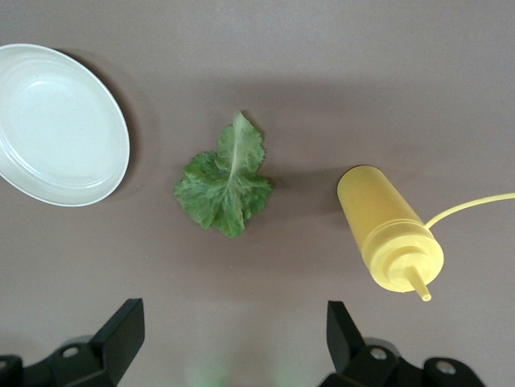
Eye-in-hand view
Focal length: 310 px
Using the gripper's own axes, the move from the fingertips to the leaf is 4cm to the left, 4cm up and 25cm forward.
To reach the cream-white plate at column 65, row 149, the hand has to go left.
The lateral shift required before the jaws line up with the yellow squeeze bottle is 13cm to the right.
To bring the jaws onto the cream-white plate vertically in the wrist view, the gripper should travel 9cm up.
